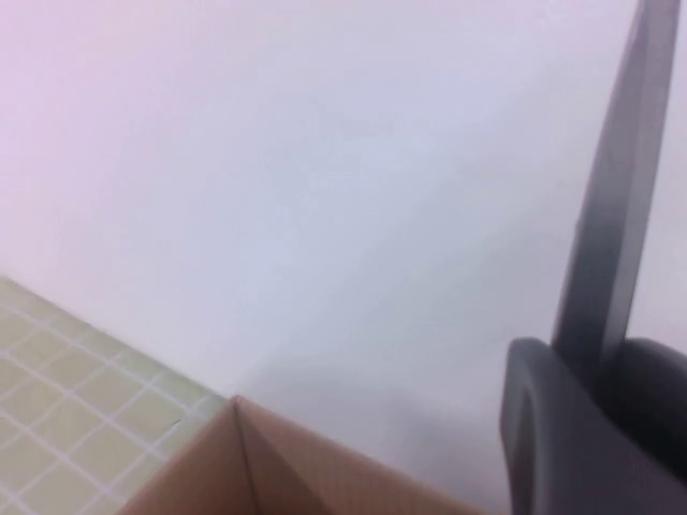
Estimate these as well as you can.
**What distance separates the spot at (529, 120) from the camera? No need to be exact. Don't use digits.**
thirty centimetres

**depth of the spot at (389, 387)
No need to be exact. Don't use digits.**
forty-three centimetres

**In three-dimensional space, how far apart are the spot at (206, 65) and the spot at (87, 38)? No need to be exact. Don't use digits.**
twelve centimetres

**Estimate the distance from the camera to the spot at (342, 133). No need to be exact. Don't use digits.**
thirty-six centimetres

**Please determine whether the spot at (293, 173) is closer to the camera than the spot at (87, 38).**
yes

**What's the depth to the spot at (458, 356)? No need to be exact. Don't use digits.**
thirty-eight centimetres

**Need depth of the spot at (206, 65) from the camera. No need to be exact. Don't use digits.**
forty centimetres

